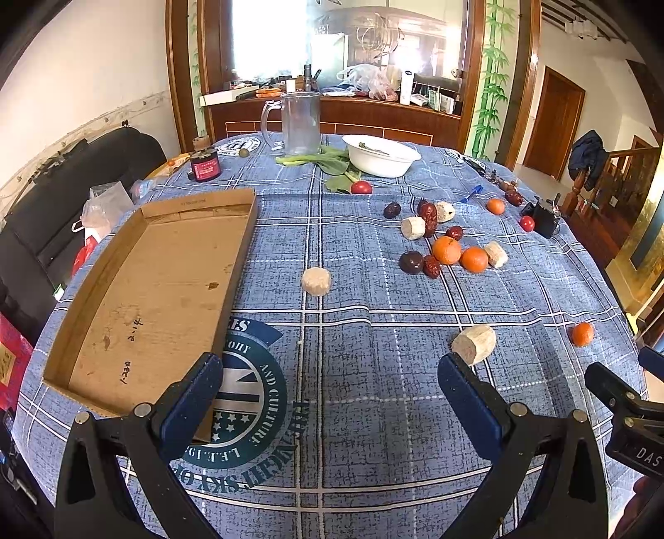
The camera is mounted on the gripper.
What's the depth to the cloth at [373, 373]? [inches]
7.3
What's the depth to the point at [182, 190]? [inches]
15.7
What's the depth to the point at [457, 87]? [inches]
30.6
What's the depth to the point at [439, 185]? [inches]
17.3
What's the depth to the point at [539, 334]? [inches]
8.1
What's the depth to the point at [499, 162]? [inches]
35.6
